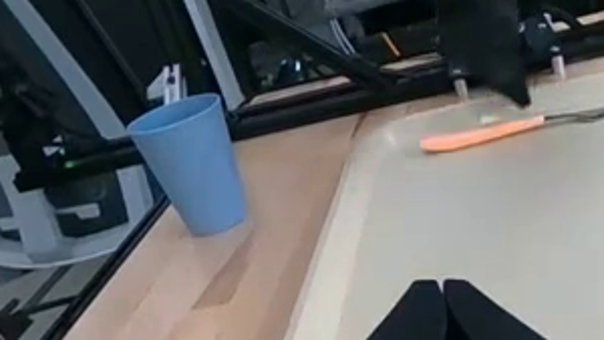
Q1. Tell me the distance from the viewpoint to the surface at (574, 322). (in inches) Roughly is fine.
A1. 13

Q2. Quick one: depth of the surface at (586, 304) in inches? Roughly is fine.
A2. 13

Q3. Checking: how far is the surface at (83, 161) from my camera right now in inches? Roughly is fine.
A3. 35

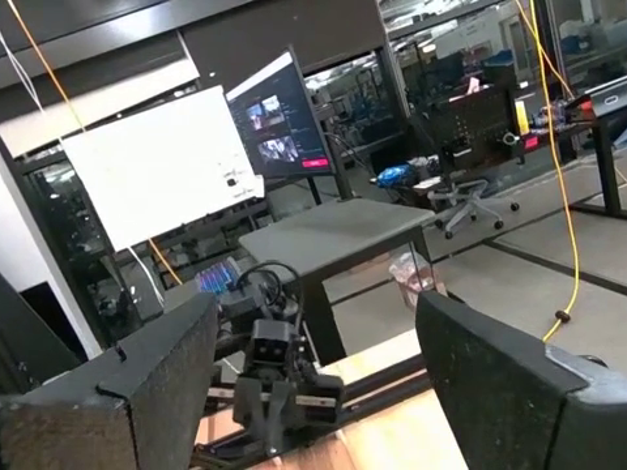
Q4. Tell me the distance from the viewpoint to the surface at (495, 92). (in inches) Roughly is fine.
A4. 92

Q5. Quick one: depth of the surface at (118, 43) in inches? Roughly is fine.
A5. 126

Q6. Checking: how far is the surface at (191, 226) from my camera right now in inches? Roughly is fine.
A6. 136

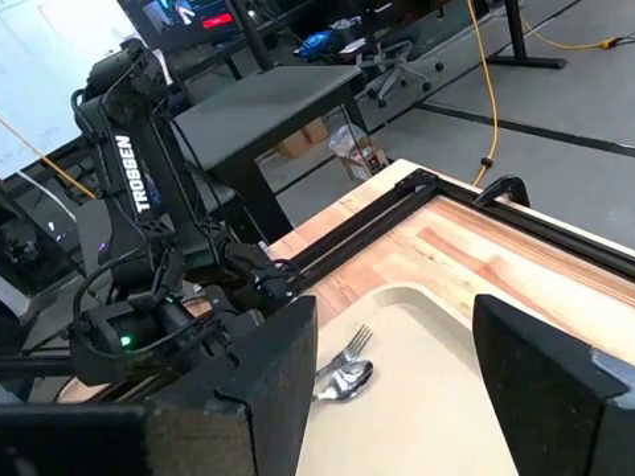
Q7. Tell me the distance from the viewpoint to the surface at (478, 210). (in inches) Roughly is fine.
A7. 26

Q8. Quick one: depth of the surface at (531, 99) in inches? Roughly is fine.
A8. 103

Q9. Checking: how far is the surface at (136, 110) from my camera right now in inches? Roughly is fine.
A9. 21

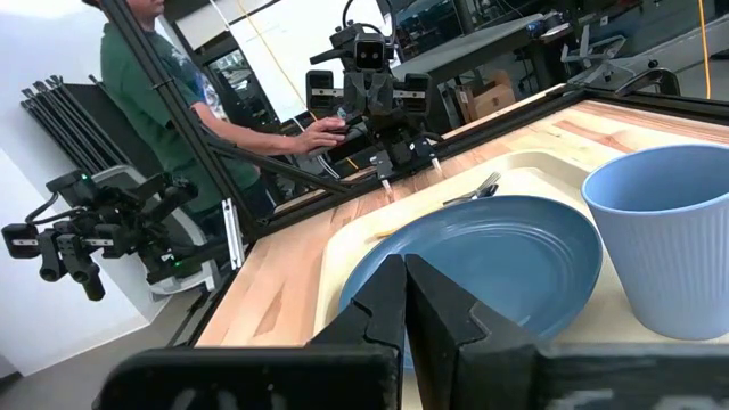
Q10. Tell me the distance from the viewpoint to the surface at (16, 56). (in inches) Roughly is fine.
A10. 102

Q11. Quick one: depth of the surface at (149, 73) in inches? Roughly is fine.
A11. 27

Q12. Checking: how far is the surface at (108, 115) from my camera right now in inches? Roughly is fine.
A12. 106

